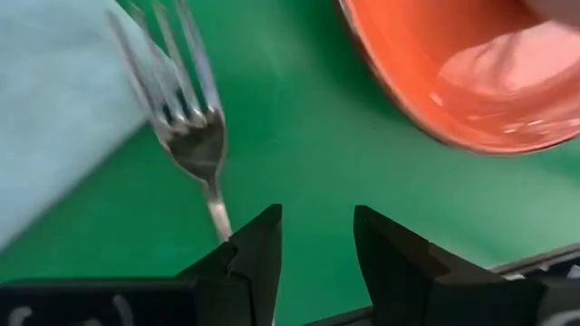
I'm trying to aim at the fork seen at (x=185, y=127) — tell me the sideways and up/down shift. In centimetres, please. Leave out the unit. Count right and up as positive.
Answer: (-5.5, +2.8)
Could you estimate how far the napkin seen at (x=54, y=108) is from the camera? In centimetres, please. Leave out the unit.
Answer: 10.2
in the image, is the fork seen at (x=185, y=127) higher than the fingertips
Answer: yes
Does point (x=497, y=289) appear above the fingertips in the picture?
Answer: no
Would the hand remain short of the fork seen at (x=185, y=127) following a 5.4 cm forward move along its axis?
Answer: no
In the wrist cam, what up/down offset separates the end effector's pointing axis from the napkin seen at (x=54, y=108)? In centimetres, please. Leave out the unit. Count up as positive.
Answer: +3.9
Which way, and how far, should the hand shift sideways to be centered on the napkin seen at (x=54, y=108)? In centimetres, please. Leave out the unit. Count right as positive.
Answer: -9.4
